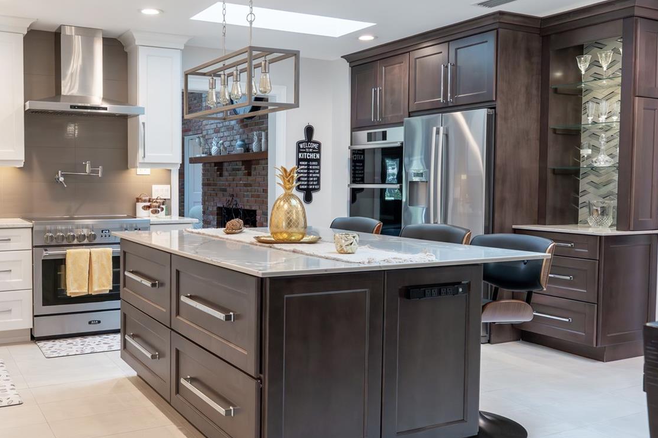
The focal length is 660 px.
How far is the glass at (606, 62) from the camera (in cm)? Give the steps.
Edges: (602, 50), (605, 76)
True size ≈ 20.0 cm
Size in pixels = √((605 − 602)² + (76 − 50)²) = 26 px
Distance from the camera = focal length × true size / size in pixels = 660 × 20.0 / 26 = 507.7 cm
